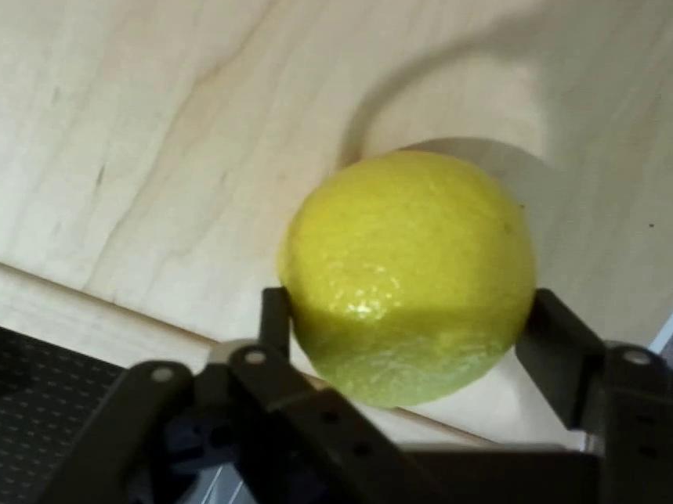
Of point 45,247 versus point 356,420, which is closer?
point 356,420

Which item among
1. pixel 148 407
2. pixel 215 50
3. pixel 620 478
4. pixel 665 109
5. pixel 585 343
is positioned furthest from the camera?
pixel 665 109

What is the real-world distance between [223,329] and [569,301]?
0.397 feet

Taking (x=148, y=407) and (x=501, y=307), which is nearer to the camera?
(x=148, y=407)

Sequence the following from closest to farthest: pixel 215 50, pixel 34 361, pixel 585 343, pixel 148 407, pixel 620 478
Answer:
pixel 620 478
pixel 148 407
pixel 585 343
pixel 215 50
pixel 34 361

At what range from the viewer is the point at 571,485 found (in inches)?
3.57

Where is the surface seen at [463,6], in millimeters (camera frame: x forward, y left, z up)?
(165, -36, 70)

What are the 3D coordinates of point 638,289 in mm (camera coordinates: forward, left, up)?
(213, -108, -14)

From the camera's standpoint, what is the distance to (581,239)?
0.658ft

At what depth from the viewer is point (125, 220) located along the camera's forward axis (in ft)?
0.55

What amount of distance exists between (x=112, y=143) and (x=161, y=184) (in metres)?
0.02

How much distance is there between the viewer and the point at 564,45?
17.5cm

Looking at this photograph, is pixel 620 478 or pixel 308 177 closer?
pixel 620 478

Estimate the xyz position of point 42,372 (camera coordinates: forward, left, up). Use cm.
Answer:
(90.9, 47.8, -19.7)

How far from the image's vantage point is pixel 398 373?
14.3cm

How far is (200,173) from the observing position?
0.546 ft

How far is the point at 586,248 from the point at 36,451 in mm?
1017

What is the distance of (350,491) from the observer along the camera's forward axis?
3.09 inches

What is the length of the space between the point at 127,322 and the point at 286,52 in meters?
0.10

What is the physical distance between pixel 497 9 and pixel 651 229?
0.10 metres

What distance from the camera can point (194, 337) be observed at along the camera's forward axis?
0.604ft

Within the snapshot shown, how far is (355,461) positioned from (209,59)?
0.382 feet

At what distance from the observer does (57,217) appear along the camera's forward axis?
0.16 metres
